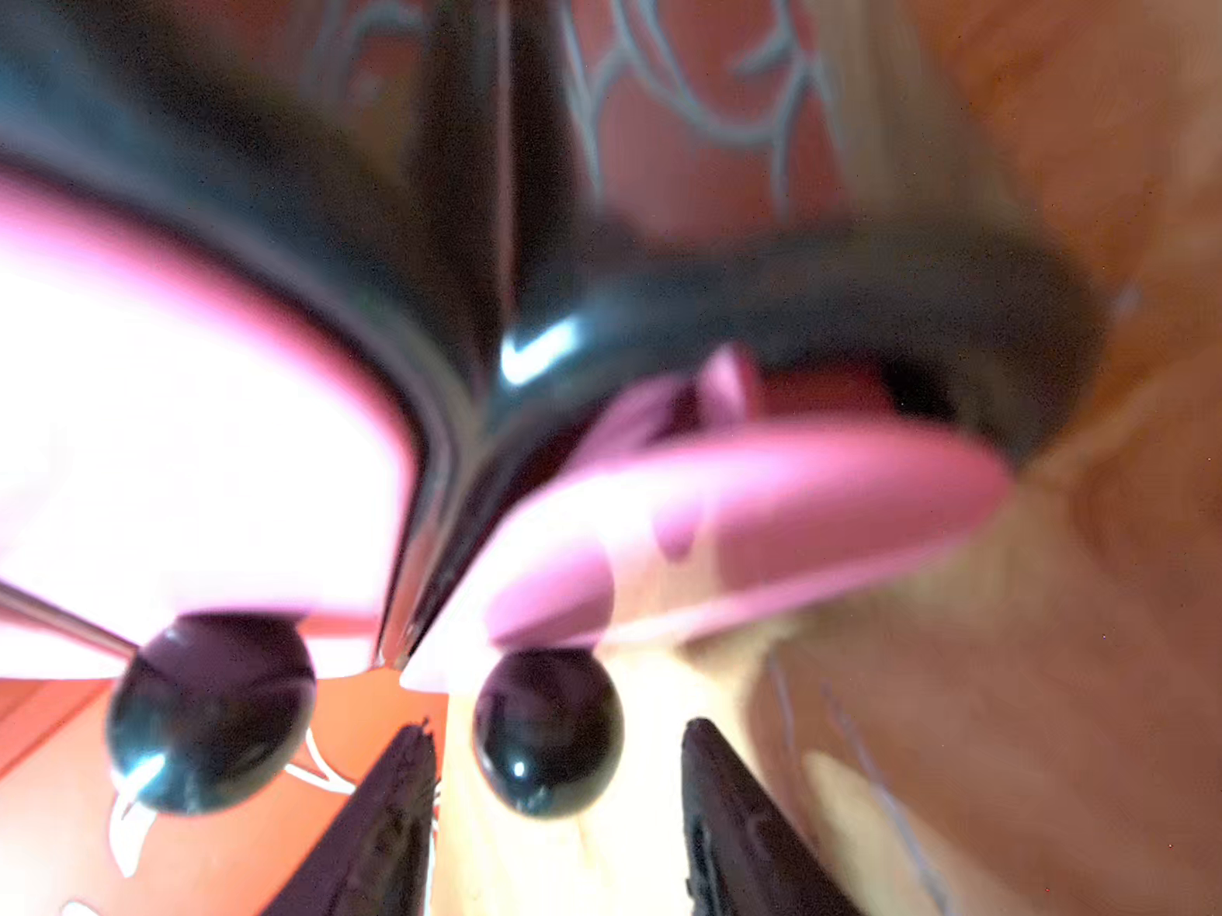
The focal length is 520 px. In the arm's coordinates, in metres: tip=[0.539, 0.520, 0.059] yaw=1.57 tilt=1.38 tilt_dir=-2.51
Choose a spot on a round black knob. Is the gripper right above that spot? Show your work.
Round black knob: pixel (546, 730)
Spot straight below the gripper: (559, 752)
Offset right in the image ≈ 0.017 m (measured in the arm's xy plane; from this camera angle, the point appears left of the landing spot)
Offset up in the image ≈ 0.003 m
Image right, in the arm's axes = (cos(yaw), sin(yaw)) = (cos(1.57), sin(1.57)) = (0.001, 1.000)
Image up, in the arm's axes = (-sin(yaw), cos(yaw)) = (-1.000, 0.001)
Move = offset right × image right + offset up × image up = 0.017 × (0.001, 1.000) + 0.003 × (-1.000, 0.001) = (-0.003, 0.017) m
Target = tip + move = (0.539, 0.520) + (-0.003, 0.017) = (0.536, 0.537) m
Length of the move = √((-0.003)² + 0.017²) = 0.017 m
Lined up (within 0.02 m)? 0.017 < 0.02, so yes
